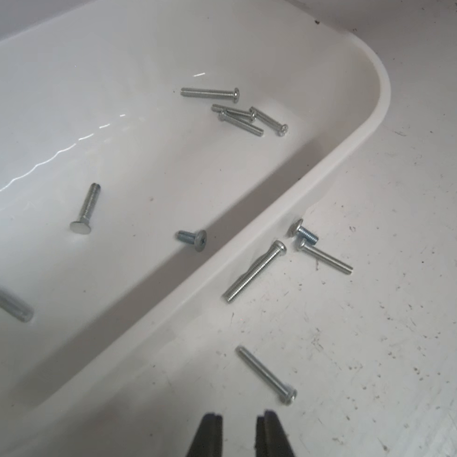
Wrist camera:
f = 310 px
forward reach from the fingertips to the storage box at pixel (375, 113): 0.090 m.
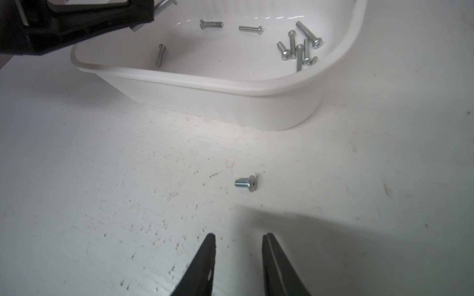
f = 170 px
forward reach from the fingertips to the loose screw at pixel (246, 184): 0.043 m.
